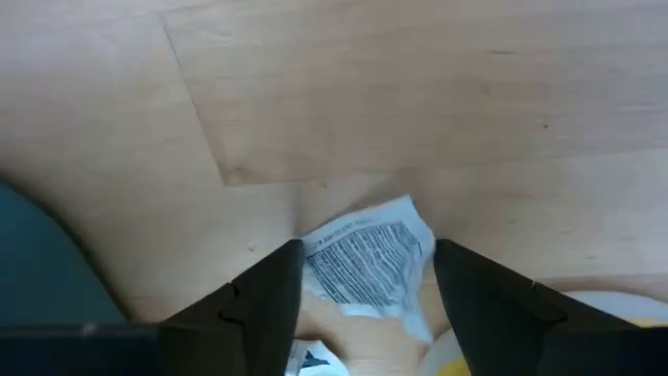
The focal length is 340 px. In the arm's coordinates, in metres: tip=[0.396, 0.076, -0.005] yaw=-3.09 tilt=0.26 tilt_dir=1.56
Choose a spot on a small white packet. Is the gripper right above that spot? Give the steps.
Small white packet: at (370, 250)
Where the gripper would land: (368, 250)
Gap right in the image ≈ 0.000 m
Gap up in the image ≈ 0.004 m
Image right, in the arm's axes = (cos(yaw), sin(yaw)) = (cos(-3.09), sin(-3.09)) = (-0.999, -0.052)
Image up, in the arm's axes = (-sin(yaw), cos(yaw)) = (0.052, -0.999)
Move = gap right × image right + gap up × image up = 0.000 × (-0.999, -0.052) + 0.004 × (0.052, -0.999) = (0.000, -0.004) m
Goal = tip + move = (0.396, 0.076) + (0.000, -0.004) = (0.396, 0.072) m
Length of the move = √(0.000² + (-0.004)²) = 0.004 m
Lined up (within 0.02 m)? 0.004 < 0.02, so yes
